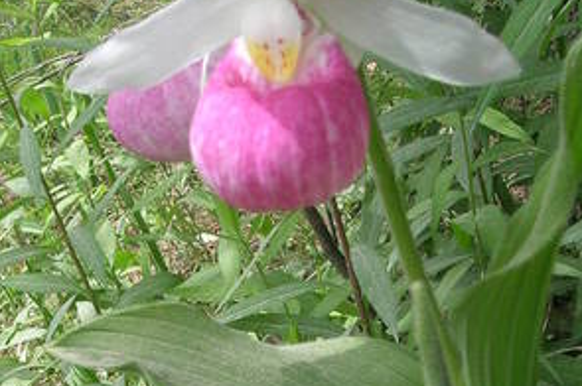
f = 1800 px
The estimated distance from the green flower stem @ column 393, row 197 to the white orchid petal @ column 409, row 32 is 3.4 cm.
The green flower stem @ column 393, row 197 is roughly 0.4 cm across.
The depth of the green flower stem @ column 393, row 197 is 37.9 cm.
